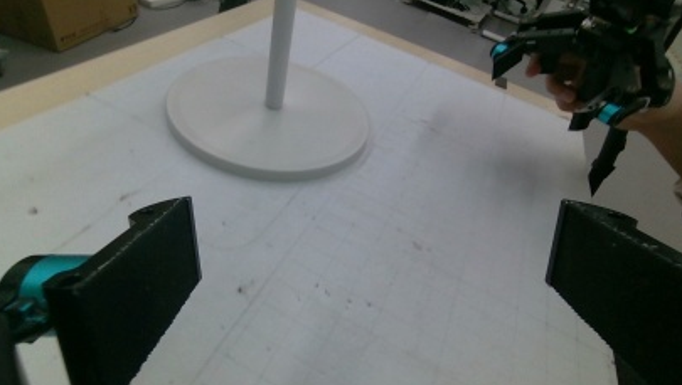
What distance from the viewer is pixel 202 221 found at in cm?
27.3

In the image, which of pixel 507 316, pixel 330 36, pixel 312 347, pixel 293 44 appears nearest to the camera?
pixel 312 347

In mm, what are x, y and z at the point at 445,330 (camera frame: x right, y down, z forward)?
(73, 97, 256)

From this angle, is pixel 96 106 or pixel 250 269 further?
pixel 96 106

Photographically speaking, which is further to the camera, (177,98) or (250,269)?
(177,98)

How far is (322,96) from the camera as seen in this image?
1.378 feet

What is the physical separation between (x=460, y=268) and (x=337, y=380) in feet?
0.46

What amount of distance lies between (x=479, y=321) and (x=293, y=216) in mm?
162

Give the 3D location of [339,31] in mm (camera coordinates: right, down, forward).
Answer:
(-3, -266, 601)

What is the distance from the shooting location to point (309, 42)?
54.3cm

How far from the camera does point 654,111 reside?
37.3 cm

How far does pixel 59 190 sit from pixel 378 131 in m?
0.30

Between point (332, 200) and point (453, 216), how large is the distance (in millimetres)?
116

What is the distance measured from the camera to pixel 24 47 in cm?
139.6

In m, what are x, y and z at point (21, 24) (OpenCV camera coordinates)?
(-1.218, -0.641, 1.371)

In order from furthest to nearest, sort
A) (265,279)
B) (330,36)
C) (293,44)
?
(330,36)
(293,44)
(265,279)

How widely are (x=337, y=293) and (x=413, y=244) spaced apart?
85mm

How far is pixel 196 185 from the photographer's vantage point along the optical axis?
0.30 m

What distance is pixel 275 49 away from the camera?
0.34 metres

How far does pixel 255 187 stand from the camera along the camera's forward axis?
31.0cm

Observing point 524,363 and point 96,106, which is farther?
point 96,106

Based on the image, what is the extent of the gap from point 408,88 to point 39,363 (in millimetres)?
472

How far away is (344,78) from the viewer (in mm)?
489
